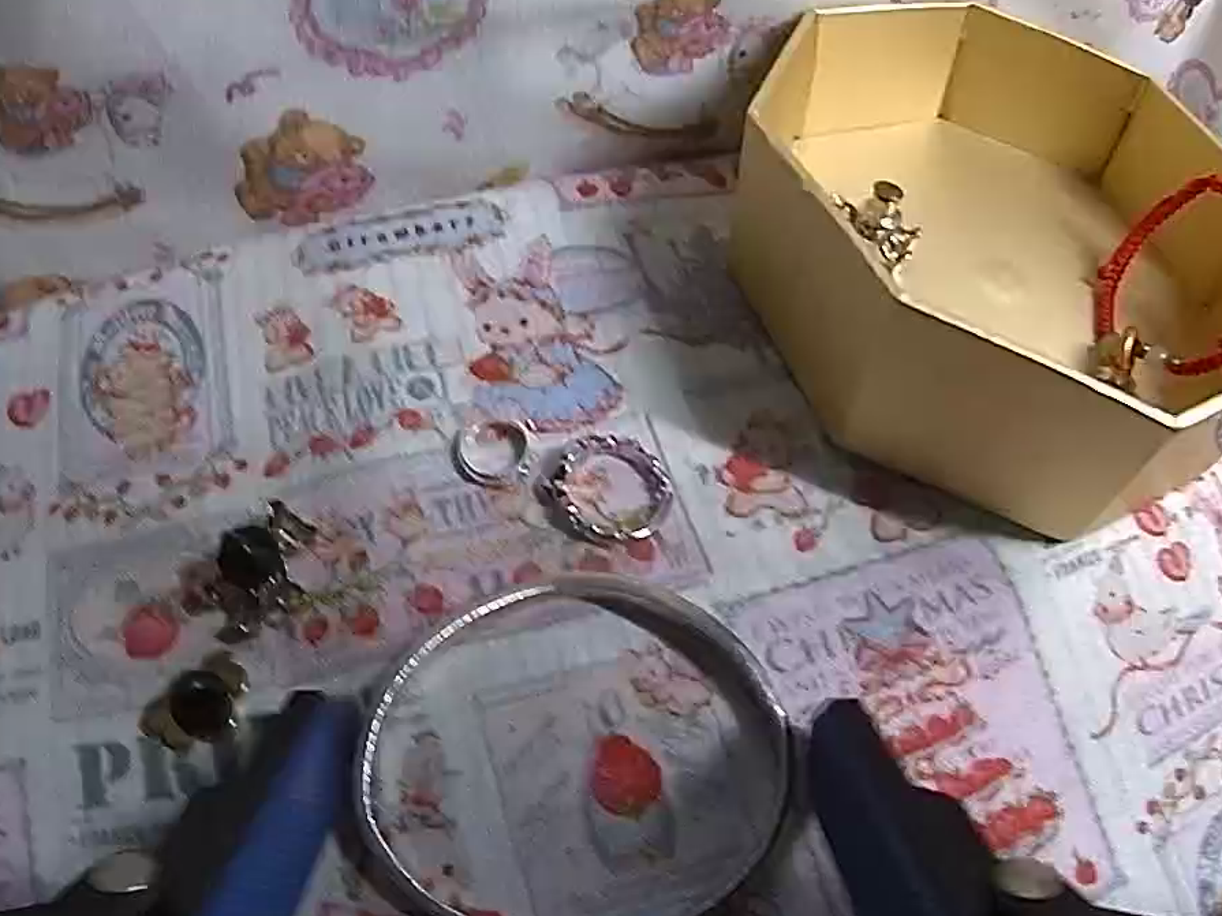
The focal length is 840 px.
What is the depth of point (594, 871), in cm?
11.5
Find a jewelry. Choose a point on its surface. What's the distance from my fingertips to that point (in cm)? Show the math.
Where the fingertips would meet: at (565, 708), depth ≈ 13.1 cm
Jewelry: at (608, 530), depth ≈ 14.1 cm
Forward = object depth − fingertip depth = 14.1 − 13.1 = 1.0 cm
Right of the fingertips ≈ 0.7 cm
Down from the fingertips ≈ -2.8 cm
Straight-line distance = √(forward² + right² + down²) = √(1.0² + 0.7² + (-2.8)²) = 3.1 cm
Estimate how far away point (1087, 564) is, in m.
0.137
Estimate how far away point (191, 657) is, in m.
0.128
